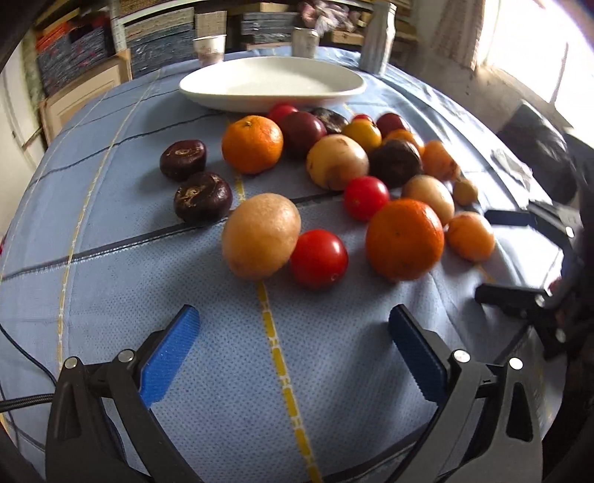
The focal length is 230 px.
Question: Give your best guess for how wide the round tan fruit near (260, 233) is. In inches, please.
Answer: Approx. 1.4 in.

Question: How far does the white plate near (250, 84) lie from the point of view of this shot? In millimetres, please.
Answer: Approx. 289 mm.

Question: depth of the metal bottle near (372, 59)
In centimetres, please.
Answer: Approx. 39.9 cm.

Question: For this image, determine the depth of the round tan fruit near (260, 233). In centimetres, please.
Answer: Approx. 10.5 cm.

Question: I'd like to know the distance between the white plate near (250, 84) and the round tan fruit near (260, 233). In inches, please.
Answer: Approx. 12.2 in.

